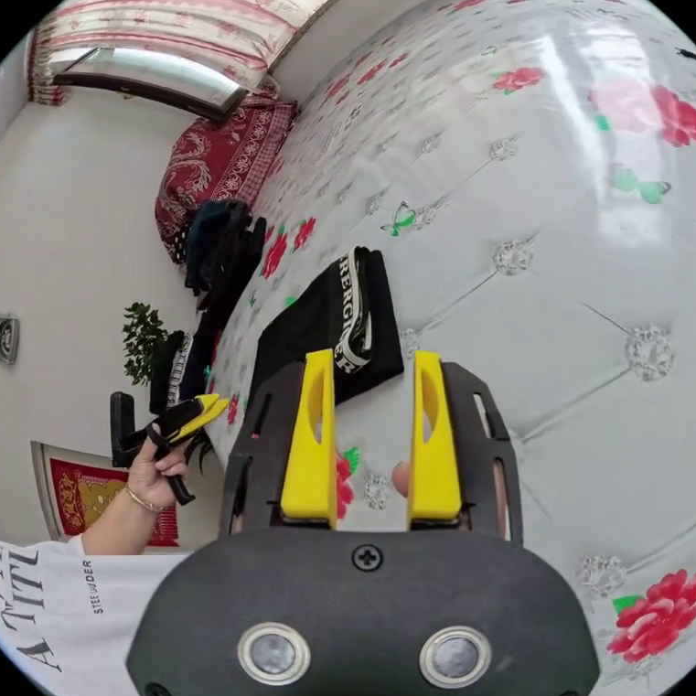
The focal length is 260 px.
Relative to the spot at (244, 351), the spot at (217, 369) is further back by twenty-four centimetres.
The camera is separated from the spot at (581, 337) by thirteen centimetres.
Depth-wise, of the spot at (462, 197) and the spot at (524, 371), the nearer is the spot at (524, 371).
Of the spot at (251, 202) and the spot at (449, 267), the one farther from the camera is the spot at (251, 202).
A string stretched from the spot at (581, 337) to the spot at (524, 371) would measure five centimetres.
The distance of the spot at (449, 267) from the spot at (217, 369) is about ninety-four centimetres.
